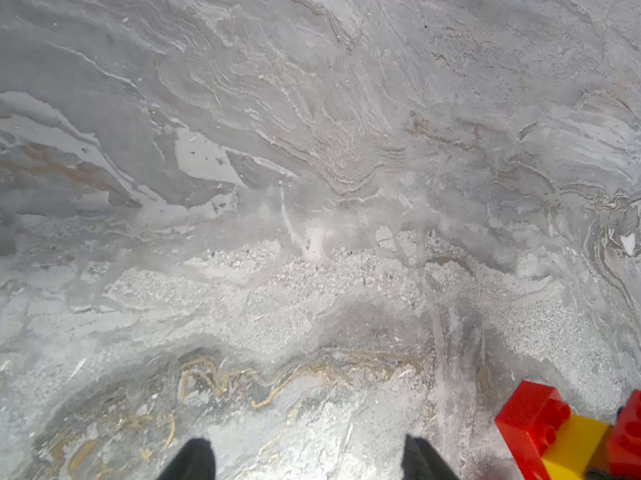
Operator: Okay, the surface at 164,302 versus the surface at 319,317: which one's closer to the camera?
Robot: The surface at 164,302.
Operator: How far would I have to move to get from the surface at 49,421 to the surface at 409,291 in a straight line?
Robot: 7.3 inches.
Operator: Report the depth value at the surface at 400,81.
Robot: 9.1 inches.
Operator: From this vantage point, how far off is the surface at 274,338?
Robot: 7.3 inches.
